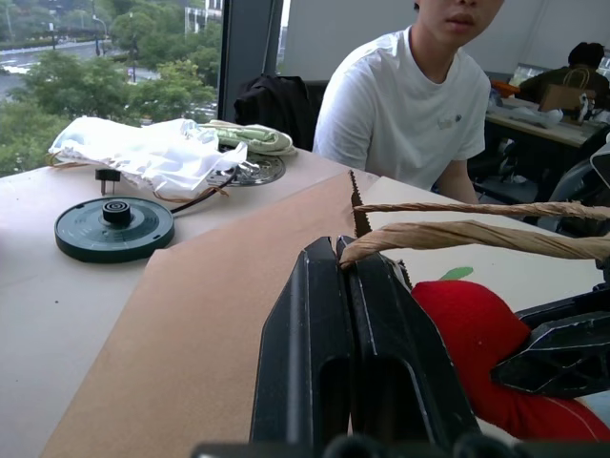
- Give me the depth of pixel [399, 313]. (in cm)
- Roughly 6.4cm.
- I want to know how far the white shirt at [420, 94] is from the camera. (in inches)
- Roughly 32.9in.
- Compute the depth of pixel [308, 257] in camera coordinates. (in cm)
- Roughly 7.5cm.
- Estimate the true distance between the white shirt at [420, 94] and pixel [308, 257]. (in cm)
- Roughly 86.4cm.
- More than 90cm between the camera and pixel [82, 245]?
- No.
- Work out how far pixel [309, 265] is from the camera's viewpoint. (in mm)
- Roughly 73mm.
